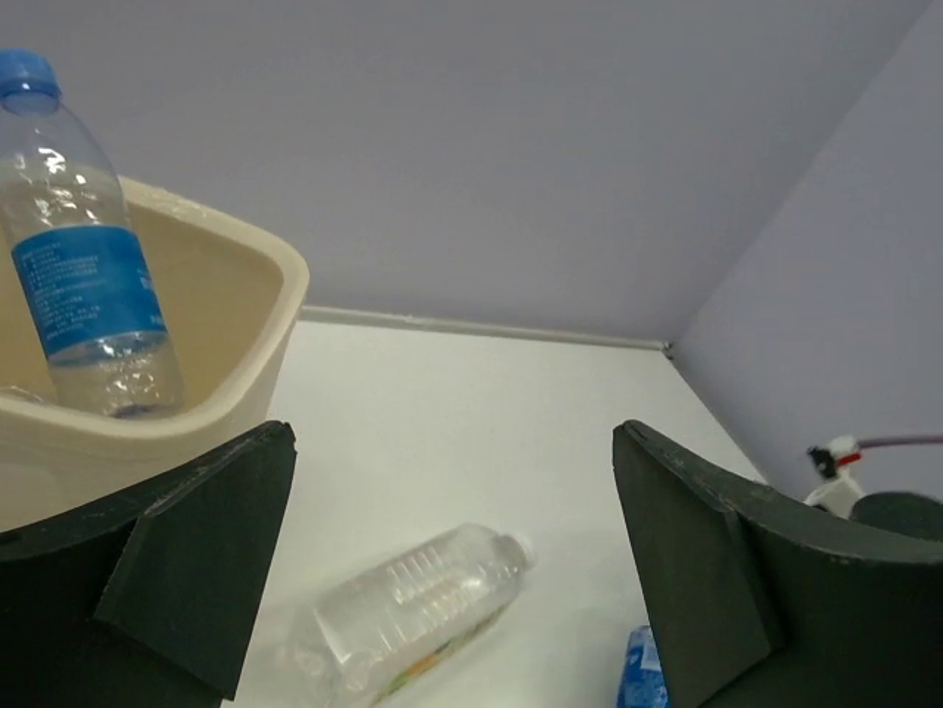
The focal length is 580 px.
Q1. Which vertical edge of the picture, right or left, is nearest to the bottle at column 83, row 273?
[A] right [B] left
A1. [B] left

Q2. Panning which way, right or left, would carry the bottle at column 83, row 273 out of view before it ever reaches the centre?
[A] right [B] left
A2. [A] right

